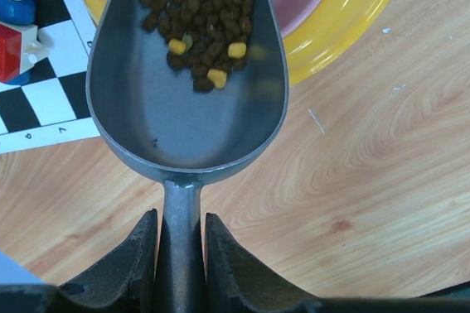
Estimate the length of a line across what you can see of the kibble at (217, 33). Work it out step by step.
True span ≈ 4.4 cm
Edge pixels: (159, 33), (251, 33)
Span in the image = 251 - 159 = 92 px
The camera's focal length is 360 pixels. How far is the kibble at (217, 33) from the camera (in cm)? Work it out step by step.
Depth = focal length · true span / span in the image = 360 · 4.4 / 92 = 17.2 cm
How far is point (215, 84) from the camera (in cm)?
16.9
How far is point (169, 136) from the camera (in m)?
0.16
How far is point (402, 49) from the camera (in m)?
0.22
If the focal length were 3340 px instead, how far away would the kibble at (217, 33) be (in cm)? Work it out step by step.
Depth = focal length · true span / span in the image = 3340 · 4.4 / 92 = 159.7 cm
